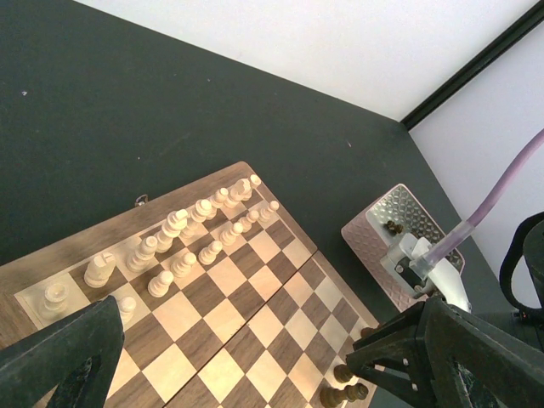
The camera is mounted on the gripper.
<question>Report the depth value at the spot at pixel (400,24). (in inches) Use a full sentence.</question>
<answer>The z-distance from the camera to the spot at pixel (400,24) is 26.0 in.</answer>
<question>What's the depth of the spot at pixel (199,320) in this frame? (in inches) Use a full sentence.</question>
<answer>The camera sees the spot at pixel (199,320) at a depth of 10.9 in.</answer>
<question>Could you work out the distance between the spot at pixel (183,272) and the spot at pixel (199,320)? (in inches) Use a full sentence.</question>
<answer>Between the spot at pixel (183,272) and the spot at pixel (199,320), the distance is 1.7 in.</answer>
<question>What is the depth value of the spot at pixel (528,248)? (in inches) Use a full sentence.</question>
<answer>The spot at pixel (528,248) lies at roughly 7.4 in from the camera.</answer>
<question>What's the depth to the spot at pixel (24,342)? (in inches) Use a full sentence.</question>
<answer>Relative to the camera, the spot at pixel (24,342) sits at a depth of 2.6 in.</answer>
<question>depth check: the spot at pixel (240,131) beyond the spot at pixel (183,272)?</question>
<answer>yep</answer>
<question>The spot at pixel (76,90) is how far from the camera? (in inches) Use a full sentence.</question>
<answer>The camera is separated from the spot at pixel (76,90) by 14.3 in.</answer>
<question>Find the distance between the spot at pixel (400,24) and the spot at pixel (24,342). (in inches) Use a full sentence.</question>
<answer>The spot at pixel (400,24) and the spot at pixel (24,342) are 30.4 in apart.</answer>
